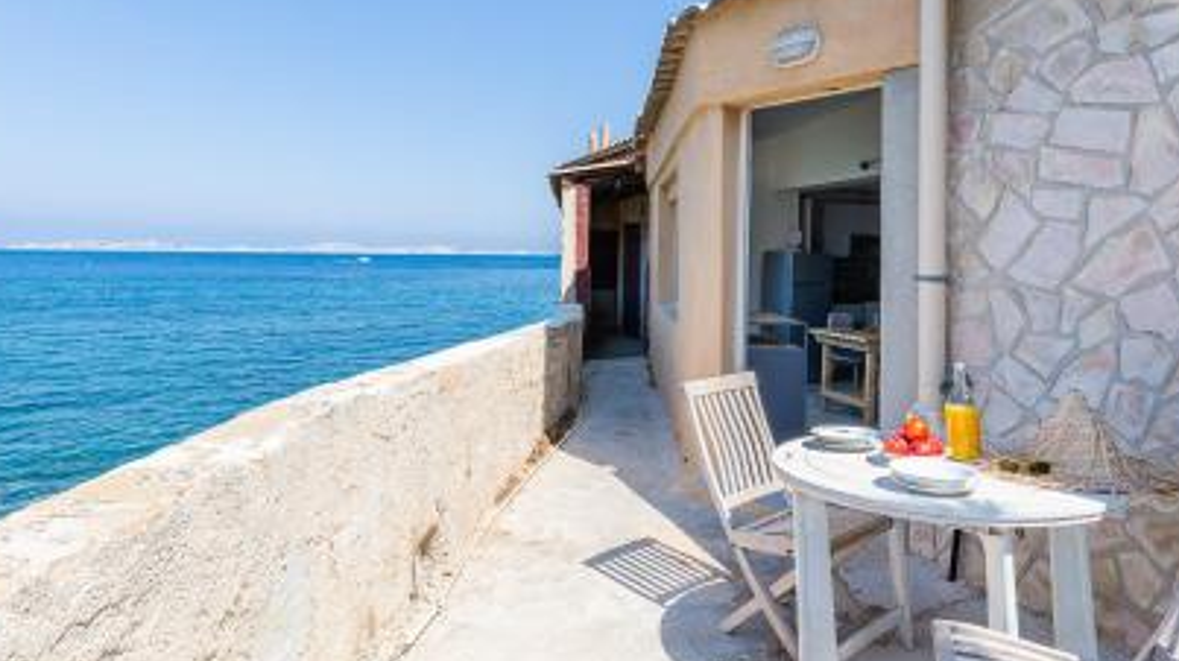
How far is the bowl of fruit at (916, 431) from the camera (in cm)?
285.2
